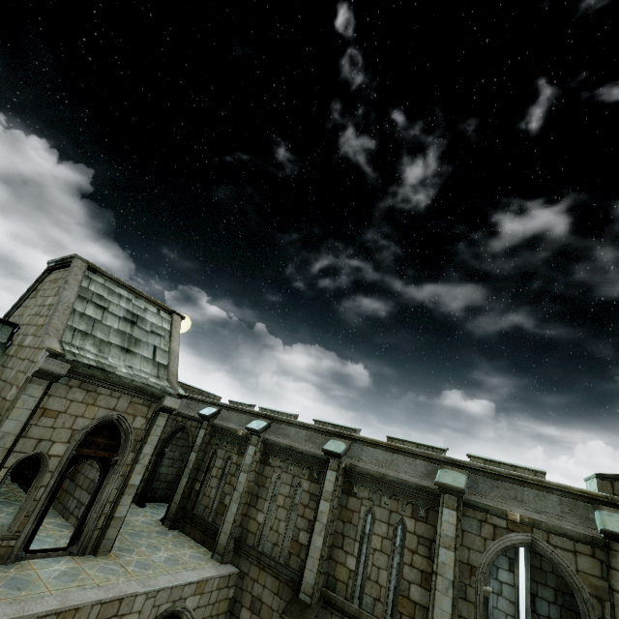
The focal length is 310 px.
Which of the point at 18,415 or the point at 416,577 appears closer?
the point at 18,415

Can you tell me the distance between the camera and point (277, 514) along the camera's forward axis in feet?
36.7

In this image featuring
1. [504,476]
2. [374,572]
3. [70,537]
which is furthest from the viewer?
[70,537]

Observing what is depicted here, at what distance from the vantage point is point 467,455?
1168cm

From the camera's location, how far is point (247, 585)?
10.5m

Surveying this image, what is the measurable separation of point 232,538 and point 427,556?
681cm

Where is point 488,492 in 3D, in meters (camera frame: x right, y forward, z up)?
(4.91, 8.48, -5.02)

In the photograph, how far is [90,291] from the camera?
1062 cm

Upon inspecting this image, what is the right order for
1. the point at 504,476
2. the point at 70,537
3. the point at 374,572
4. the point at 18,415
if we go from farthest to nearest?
the point at 70,537 > the point at 374,572 > the point at 504,476 > the point at 18,415

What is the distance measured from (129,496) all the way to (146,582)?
94.9 inches

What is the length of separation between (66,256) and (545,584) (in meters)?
18.7

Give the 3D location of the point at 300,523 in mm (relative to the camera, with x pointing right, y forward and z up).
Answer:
(-315, 10625, -7354)

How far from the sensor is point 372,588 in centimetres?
881

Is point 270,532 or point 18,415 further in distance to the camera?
point 270,532

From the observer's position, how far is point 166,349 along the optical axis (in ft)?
40.5

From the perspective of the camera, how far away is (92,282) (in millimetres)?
10875

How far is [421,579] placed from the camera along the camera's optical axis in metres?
8.38

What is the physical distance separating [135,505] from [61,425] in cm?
839

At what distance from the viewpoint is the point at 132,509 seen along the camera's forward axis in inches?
542

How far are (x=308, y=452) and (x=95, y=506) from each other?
22.1 ft

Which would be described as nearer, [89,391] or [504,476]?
[504,476]

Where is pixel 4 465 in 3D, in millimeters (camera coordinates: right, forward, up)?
(-7464, 7570, -3821)

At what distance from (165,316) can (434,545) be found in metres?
12.4
